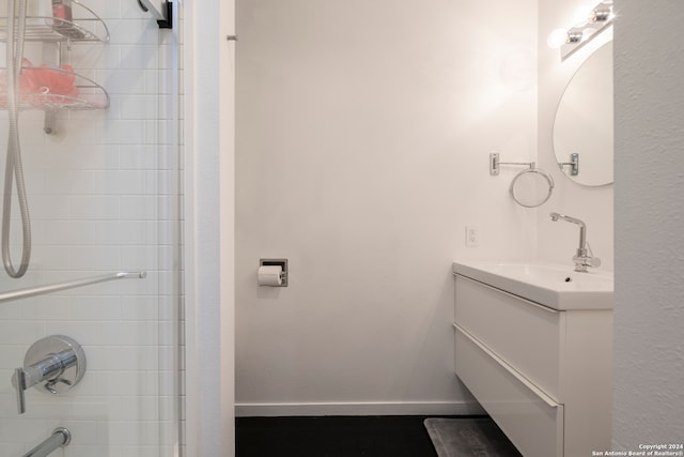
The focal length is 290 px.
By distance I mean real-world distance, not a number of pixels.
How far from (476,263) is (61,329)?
1685 millimetres

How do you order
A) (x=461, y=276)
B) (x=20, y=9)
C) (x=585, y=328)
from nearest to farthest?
(x=20, y=9) < (x=585, y=328) < (x=461, y=276)

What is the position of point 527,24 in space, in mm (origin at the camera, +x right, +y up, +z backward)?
(1030, 1133, -1626)

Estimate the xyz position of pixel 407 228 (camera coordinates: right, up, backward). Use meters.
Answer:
(0.37, 0.00, -1.63)

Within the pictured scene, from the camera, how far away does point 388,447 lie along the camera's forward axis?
4.56 ft

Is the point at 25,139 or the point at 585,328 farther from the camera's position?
the point at 585,328

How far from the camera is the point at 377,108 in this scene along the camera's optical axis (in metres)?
1.61

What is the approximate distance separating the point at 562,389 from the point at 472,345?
54cm

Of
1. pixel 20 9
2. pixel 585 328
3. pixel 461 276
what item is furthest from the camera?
pixel 461 276

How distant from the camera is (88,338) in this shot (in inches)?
34.7

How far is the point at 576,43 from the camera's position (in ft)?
4.53

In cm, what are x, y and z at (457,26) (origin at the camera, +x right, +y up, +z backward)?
(64, 111, -161)

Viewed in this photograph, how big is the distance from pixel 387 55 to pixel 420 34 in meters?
0.21

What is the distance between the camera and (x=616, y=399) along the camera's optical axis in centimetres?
48

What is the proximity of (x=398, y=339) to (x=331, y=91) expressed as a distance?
1417mm

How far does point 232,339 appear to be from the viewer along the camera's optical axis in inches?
43.5

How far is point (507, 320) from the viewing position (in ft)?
3.75

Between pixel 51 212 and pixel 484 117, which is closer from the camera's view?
pixel 51 212

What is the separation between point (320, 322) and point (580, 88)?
1.73 meters

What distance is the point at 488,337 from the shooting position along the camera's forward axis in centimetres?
128

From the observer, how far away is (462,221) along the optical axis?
1640mm

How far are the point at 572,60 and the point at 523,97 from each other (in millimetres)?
253
